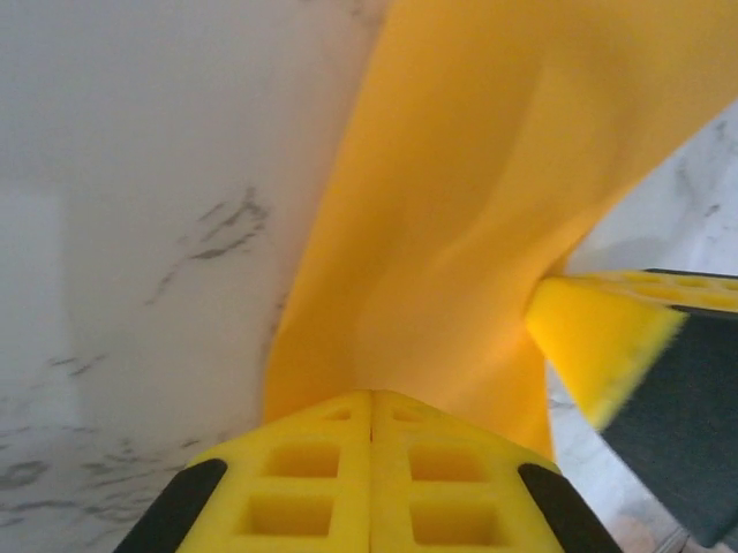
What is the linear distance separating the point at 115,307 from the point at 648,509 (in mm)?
434

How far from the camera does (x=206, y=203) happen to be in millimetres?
65

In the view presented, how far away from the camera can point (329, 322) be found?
0.089 meters

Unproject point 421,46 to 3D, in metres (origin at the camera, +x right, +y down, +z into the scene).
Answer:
(0.009, -0.040, 0.078)

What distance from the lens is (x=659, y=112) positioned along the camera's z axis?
0.142 m

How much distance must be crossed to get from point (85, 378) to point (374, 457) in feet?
0.138

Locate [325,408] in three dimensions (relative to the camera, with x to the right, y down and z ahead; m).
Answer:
(-0.007, 0.024, 0.081)

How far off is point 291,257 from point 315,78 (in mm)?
28

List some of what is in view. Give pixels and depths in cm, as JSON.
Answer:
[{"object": "curved paper", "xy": [461, 207], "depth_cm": 9.9}]

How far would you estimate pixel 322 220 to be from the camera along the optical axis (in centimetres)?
7.8

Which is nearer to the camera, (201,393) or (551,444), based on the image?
(201,393)

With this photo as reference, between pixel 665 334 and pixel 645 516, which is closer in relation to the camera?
pixel 665 334

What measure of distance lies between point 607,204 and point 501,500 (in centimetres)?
11.4

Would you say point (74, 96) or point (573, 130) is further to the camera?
point (573, 130)

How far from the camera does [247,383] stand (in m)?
0.079

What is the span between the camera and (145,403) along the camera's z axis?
69 millimetres

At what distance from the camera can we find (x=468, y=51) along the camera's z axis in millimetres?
85

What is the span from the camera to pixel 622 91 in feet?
0.409
